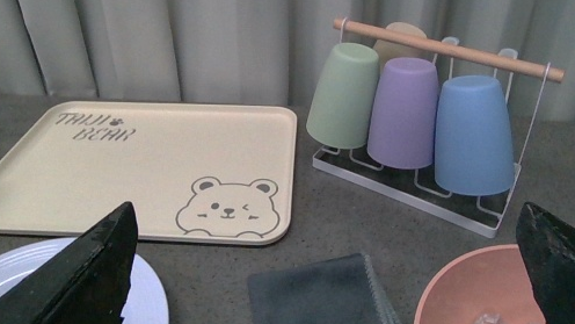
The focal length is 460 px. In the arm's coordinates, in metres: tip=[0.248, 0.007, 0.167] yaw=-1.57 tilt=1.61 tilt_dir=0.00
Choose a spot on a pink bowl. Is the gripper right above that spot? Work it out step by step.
Pink bowl: at (486, 279)
Spot straight below the gripper: below the image
Error right in the image ≈ 0.147 m
Error up in the image ≈ 0.180 m
Image right, in the arm's axes = (cos(yaw), sin(yaw)) = (cos(-1.57), sin(-1.57)) = (0.001, -1.000)
Image up, in the arm's axes = (-sin(yaw), cos(yaw)) = (1.000, 0.001)
Move = error right × image right + error up × image up = 0.147 × (0.001, -1.000) + 0.180 × (1.000, 0.001) = (0.180, -0.147) m
Goal = tip + move = (0.248, 0.007) + (0.180, -0.147) = (0.428, -0.140) m
Length of the move = √(0.180² + (-0.147)²) = 0.232 m
Lined up (within 0.02 m)? 0.232 ≥ 0.02, so no
